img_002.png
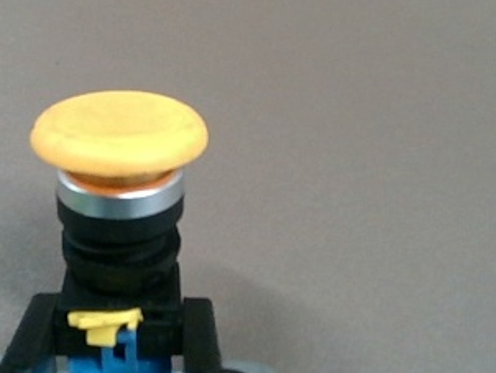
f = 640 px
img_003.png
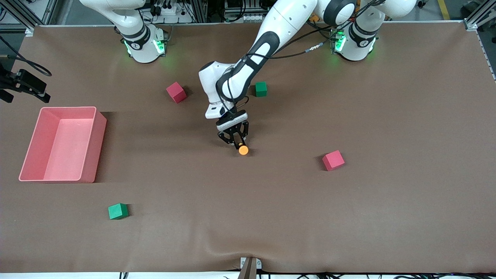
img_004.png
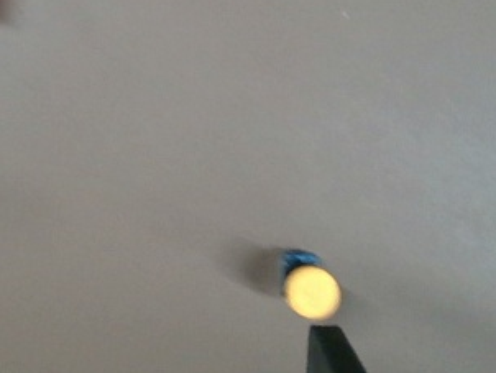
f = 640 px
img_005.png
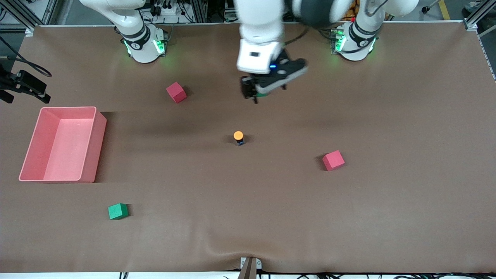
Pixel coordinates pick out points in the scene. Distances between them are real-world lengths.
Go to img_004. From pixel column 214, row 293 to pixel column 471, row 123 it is 26.8 cm.
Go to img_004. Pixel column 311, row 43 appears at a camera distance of 56.0 cm.
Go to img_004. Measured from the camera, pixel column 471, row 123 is 57.8 cm away.
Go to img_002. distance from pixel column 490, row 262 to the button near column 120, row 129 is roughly 12.8 cm
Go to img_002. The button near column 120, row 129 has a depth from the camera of 13.2 cm.
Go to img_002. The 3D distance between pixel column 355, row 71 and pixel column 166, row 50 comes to 7.0 cm.
